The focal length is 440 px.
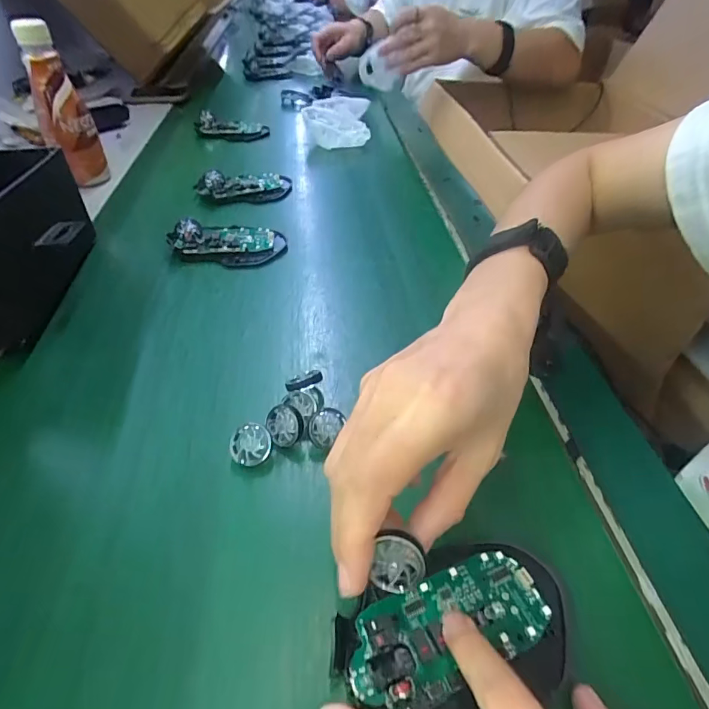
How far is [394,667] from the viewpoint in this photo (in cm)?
20.3

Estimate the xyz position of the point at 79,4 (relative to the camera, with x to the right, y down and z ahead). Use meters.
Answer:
(-0.570, -0.727, 0.922)

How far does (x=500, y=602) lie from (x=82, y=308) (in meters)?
0.400

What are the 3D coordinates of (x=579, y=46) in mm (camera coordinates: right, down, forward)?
(460, -628, 905)

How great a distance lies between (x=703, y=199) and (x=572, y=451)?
170 millimetres

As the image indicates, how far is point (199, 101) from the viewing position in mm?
970

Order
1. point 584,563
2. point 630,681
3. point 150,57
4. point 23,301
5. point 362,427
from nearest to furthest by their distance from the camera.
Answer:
point 362,427
point 630,681
point 584,563
point 23,301
point 150,57

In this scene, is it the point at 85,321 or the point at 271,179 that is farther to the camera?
the point at 271,179

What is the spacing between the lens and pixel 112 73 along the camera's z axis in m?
1.154

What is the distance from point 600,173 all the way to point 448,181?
306mm

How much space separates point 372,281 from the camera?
0.428 metres

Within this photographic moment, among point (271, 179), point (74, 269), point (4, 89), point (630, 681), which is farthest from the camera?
point (4, 89)

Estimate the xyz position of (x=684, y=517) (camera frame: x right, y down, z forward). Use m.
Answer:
(0.198, 0.097, 0.266)

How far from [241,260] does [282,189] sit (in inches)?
6.80

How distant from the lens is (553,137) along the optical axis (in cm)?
69.1

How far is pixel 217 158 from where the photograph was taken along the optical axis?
2.494ft

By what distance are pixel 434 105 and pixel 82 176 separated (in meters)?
0.651

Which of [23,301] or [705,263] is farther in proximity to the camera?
[23,301]

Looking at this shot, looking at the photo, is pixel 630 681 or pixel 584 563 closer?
pixel 630 681

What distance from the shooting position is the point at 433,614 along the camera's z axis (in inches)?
8.32

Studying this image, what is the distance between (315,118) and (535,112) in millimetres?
518

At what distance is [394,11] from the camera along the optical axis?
4.746 feet

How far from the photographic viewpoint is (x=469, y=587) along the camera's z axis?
0.222 metres
